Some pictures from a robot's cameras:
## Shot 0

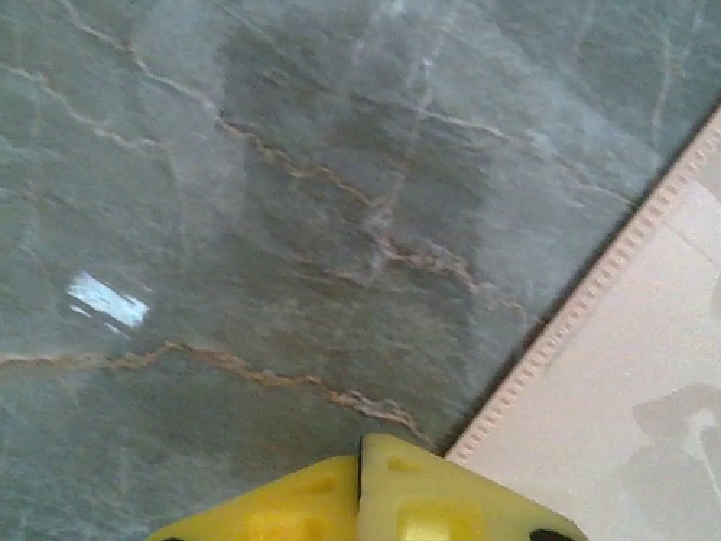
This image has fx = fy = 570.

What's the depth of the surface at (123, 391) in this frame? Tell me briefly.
Maybe 92 millimeters.
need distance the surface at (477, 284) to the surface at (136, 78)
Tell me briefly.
59 millimeters
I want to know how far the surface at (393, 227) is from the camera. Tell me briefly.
The surface at (393, 227) sits about 87 millimeters away.
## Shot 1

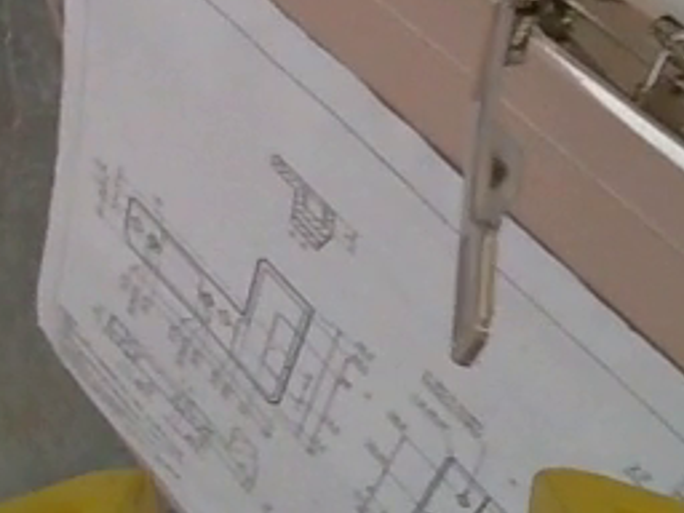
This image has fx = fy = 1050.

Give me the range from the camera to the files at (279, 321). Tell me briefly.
I'd say 275 millimeters.
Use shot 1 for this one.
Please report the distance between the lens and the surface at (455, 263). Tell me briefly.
Maybe 211 millimeters.
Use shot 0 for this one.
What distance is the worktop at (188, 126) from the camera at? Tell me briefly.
The depth is 81 millimeters.
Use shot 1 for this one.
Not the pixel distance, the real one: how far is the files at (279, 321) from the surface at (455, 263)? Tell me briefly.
It comes to 76 millimeters.
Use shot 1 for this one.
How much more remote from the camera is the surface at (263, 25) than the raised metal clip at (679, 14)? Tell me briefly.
About 76 millimeters.
